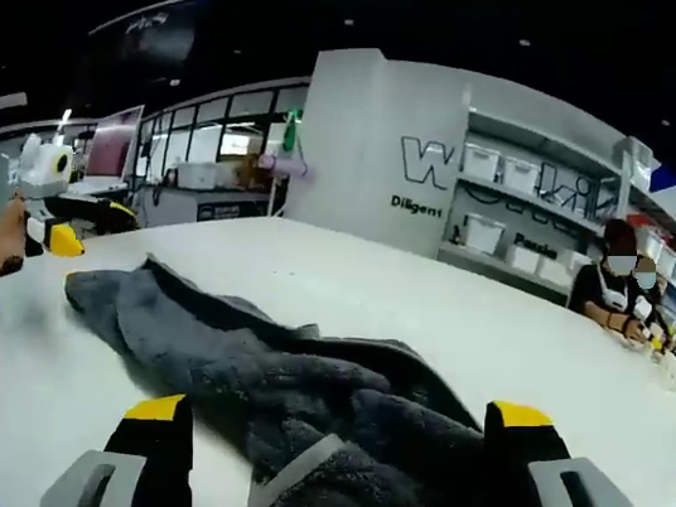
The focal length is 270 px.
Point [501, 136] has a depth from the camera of 1.98 metres.
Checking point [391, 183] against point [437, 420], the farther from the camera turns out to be point [391, 183].
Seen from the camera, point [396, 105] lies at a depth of 2.46 metres.
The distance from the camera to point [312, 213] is 2.90 metres.
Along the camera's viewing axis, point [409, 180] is 2.57 metres out.
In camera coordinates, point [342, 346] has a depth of 0.20 metres.
